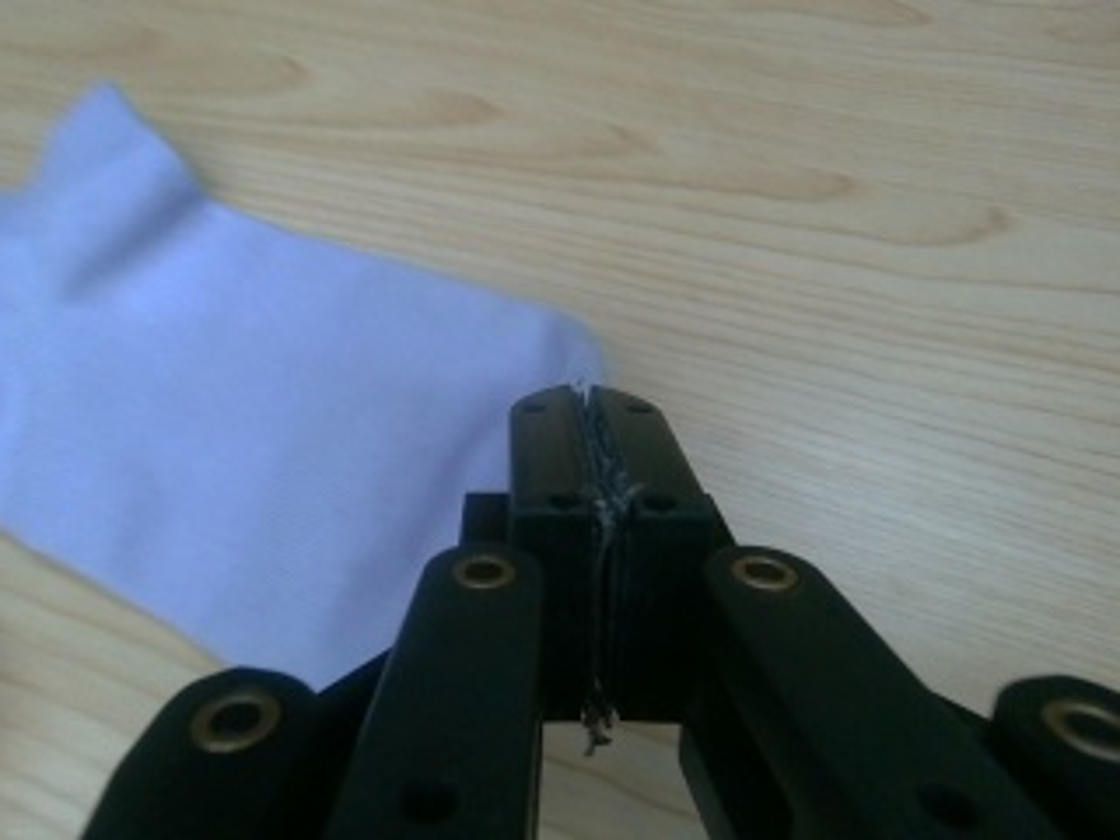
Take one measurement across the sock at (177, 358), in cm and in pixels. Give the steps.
Actual size: about 8.2 cm
Edges: (74, 565), (248, 217)
Apparent size = sqrt((248 - 74)^2 + (565 - 217)^2) = 389 px
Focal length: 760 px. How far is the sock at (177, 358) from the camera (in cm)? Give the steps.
Depth = focal length * actual size / apparent size = 760 * 8.2 / 389 = 16.0 cm
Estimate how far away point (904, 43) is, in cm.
18.7
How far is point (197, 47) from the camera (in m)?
0.194
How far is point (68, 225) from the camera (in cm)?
16.8
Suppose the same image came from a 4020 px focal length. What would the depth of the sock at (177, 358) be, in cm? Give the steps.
Depth = focal length * actual size / apparent size = 4020 * 8.2 / 389 = 84.7 cm
